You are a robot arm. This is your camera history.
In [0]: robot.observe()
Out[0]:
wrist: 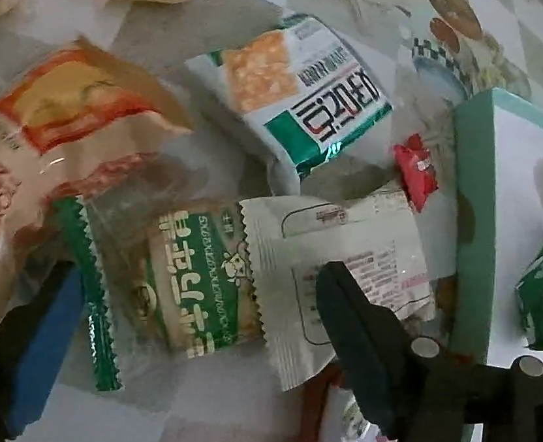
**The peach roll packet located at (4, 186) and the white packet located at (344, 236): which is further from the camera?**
The white packet.

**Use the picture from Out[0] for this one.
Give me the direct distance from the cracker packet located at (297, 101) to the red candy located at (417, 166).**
Around 2.7 inches.

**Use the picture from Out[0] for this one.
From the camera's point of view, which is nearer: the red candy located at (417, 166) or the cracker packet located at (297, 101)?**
The cracker packet.

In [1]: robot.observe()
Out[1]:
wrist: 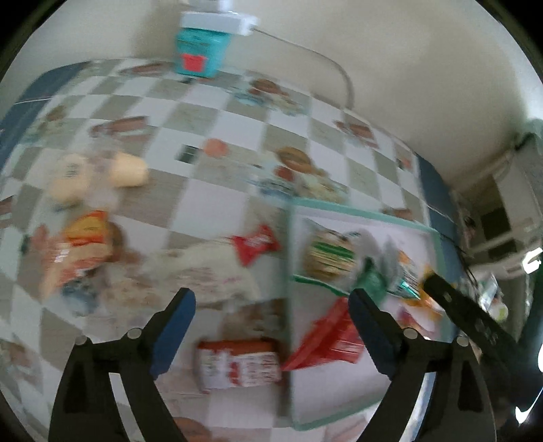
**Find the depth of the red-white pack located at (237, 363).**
Around 5.6 inches.

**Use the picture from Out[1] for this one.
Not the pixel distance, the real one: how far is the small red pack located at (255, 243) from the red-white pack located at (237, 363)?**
Around 4.2 inches.

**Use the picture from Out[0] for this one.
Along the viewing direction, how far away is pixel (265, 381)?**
Around 5.9 inches.

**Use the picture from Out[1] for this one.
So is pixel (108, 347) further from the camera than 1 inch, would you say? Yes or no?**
Yes.

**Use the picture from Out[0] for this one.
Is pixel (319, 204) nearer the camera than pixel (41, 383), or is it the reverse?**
Pixel (41, 383).

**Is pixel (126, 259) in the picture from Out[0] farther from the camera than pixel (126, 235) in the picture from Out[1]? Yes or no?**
No.

